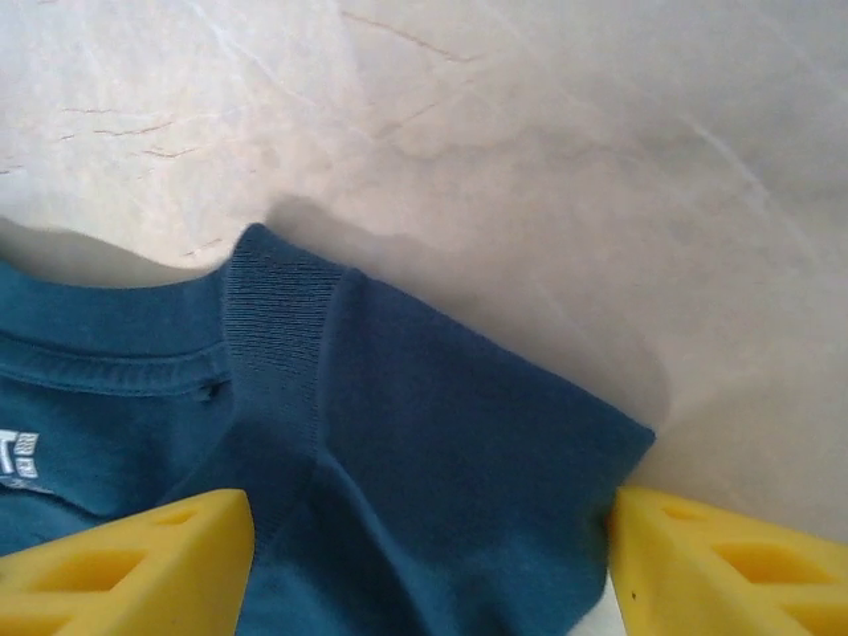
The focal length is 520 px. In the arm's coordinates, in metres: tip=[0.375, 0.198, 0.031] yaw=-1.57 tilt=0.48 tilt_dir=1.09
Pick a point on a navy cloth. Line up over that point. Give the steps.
Navy cloth: pixel (428, 477)
Where the gripper would land: (435, 504)
Offset right in the image ≈ -0.002 m
Offset up in the image ≈ 0.004 m
Image right, in the arm's axes = (cos(yaw), sin(yaw)) = (cos(-1.57), sin(-1.57)) = (0.001, -1.000)
Image up, in the arm's axes = (-sin(yaw), cos(yaw)) = (1.000, 0.001)
Move = offset right * image right + offset up * image up = -0.002 * (0.001, -1.000) + 0.004 * (1.000, 0.001) = (0.004, 0.002) m
Target = tip + move = (0.375, 0.198) + (0.004, 0.002) = (0.379, 0.200) m
Length of the move = sqrt(0.004^2 + 0.002^2) = 0.004 m
Already lined up (within 0.02 m)? 0.004 < 0.02, so yes
